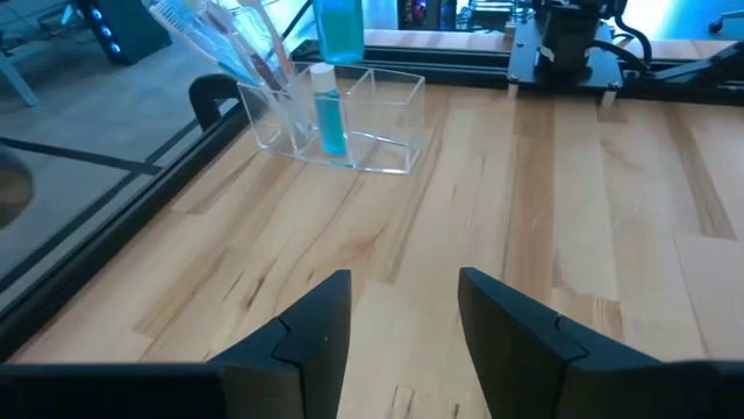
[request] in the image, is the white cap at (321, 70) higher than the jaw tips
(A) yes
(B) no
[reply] A
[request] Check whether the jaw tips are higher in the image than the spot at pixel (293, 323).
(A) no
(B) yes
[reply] B
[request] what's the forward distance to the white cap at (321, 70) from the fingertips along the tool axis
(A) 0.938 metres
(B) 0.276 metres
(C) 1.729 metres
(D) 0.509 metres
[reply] B
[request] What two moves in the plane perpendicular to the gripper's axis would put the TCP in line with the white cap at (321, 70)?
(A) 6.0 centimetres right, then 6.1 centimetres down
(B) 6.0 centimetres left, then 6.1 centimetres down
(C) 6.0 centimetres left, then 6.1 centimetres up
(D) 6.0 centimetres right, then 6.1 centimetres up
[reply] C
